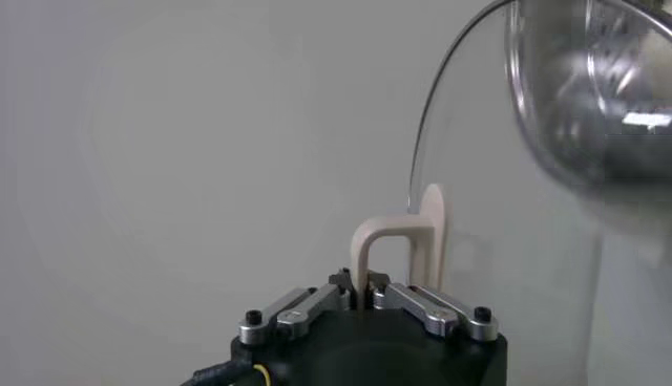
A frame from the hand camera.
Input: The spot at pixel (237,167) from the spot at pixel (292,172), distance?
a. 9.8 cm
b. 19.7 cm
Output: a
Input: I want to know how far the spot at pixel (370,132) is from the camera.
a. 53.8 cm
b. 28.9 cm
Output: a
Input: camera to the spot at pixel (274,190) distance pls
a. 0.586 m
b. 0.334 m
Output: a
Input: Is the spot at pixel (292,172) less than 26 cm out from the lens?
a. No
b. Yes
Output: a
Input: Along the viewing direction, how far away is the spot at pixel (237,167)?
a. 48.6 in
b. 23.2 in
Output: b
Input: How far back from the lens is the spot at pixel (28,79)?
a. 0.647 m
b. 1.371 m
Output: a
